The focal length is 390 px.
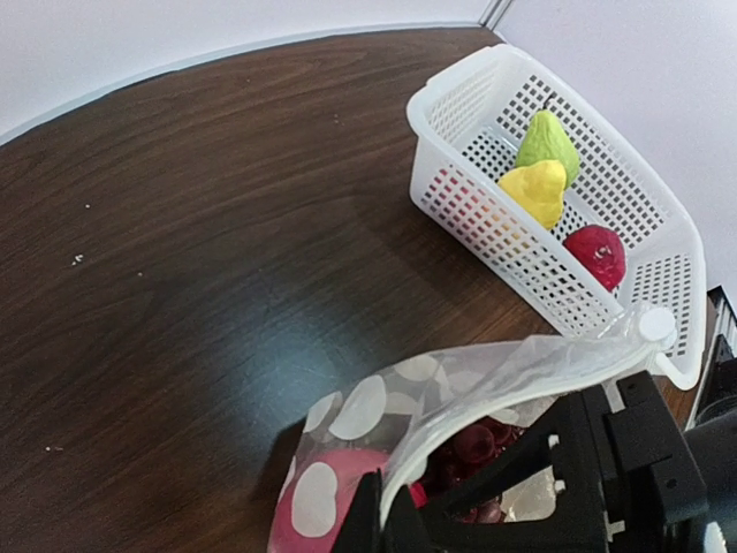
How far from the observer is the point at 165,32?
30.8 centimetres

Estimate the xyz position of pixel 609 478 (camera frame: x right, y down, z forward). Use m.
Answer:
(0.067, 0.055, 0.089)

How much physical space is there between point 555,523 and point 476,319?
250 mm

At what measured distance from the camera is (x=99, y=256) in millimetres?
242

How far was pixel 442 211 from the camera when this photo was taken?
0.33 m

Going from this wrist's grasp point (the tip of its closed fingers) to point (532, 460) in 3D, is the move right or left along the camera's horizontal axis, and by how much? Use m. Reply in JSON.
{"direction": "right", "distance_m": 0.057}

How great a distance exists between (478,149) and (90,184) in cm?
40.2

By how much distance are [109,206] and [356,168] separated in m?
0.22

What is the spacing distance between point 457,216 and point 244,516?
0.28m

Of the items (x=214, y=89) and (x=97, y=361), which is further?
(x=214, y=89)

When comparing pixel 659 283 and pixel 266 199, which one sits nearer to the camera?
pixel 266 199

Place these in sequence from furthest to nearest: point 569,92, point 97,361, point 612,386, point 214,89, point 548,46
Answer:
1. point 548,46
2. point 569,92
3. point 214,89
4. point 97,361
5. point 612,386

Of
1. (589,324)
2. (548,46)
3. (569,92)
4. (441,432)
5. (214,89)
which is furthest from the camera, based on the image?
(548,46)

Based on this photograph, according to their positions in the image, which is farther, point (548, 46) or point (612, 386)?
point (548, 46)

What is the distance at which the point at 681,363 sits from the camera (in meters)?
0.28

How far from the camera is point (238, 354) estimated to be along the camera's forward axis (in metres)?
0.25

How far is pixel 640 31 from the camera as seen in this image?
1.496 ft

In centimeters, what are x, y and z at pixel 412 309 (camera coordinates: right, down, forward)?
(2.8, 1.7, 31.4)

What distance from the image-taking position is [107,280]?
23.8 centimetres

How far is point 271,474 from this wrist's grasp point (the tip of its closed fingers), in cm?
16.9

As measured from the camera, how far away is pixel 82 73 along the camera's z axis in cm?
27.3

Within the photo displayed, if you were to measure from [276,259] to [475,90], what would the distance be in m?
0.26

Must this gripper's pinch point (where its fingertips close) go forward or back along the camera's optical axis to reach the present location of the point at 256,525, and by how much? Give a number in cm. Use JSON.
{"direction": "forward", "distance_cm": 11.9}

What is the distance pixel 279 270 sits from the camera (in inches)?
11.36

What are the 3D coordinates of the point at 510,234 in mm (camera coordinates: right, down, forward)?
(101, -41, 281)

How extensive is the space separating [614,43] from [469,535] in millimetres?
757

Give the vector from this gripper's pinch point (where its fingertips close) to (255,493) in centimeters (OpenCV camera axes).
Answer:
(-8.2, 8.1, 12.8)
